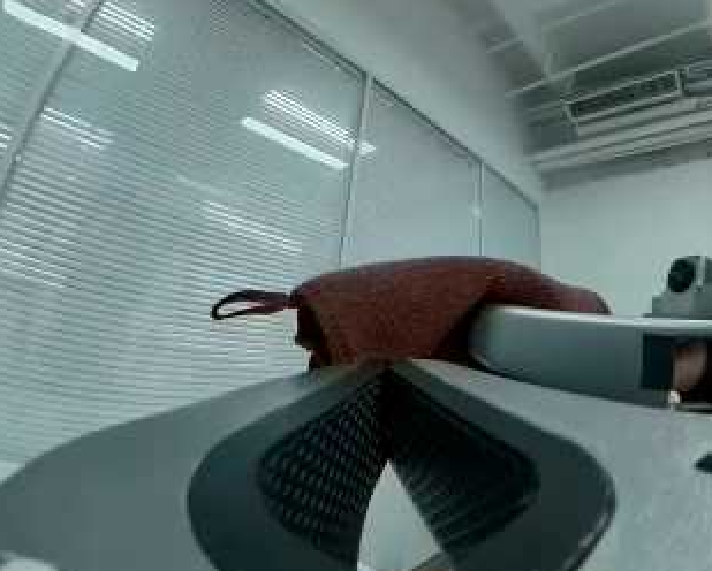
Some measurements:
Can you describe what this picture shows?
Seen from just behind a gripper's textured grey jaws, a reddish-brown cloth with a hanging loop is draped over a pale, rounded object in a room with blind-covered glass panels.
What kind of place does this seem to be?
It looks like an indoor room, perhaps an office or lab, with blinds along one side.
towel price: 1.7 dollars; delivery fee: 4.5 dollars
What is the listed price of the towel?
The towel is listed at 1.7 dollars.
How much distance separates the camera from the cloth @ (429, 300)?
0.4 feet.
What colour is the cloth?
The cloth is reddish-brown.
